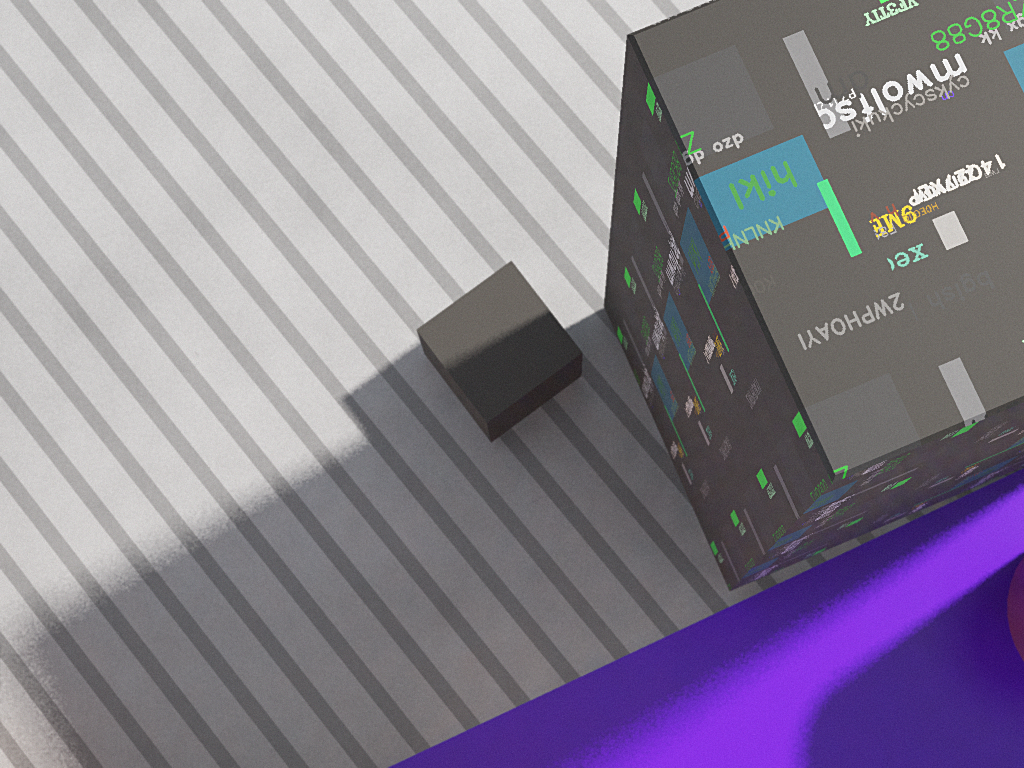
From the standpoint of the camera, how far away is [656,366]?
1.317 ft

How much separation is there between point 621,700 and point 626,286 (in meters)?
0.098

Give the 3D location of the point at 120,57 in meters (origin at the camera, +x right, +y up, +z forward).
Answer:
(-0.095, 0.079, 0.467)

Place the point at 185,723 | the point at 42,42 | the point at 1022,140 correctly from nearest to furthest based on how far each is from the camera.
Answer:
the point at 1022,140
the point at 185,723
the point at 42,42

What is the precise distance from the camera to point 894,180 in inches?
10.89

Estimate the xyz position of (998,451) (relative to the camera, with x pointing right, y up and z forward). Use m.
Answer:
(0.089, -0.012, 0.351)

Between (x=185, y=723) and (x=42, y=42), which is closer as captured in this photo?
(x=185, y=723)

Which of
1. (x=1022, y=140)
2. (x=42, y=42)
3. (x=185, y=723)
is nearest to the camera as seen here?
(x=1022, y=140)

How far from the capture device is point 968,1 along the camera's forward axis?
11.09 inches

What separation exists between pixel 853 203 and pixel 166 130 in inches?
9.10

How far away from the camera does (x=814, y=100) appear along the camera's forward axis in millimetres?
279

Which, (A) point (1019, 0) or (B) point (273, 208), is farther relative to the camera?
(B) point (273, 208)

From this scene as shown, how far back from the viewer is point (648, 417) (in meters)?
0.446

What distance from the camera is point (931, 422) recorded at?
0.270 meters

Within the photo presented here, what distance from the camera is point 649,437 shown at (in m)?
0.445

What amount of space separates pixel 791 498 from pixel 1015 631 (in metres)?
0.145

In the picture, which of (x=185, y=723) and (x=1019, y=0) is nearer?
(x=1019, y=0)

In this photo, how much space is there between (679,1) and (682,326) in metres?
0.147

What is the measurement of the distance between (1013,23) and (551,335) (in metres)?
0.162

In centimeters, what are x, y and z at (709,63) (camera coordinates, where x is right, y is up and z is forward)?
(2.9, 4.7, 28.1)

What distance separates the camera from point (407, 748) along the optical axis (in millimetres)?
433

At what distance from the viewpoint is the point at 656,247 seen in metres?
0.337

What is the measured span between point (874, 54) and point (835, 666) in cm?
19.0
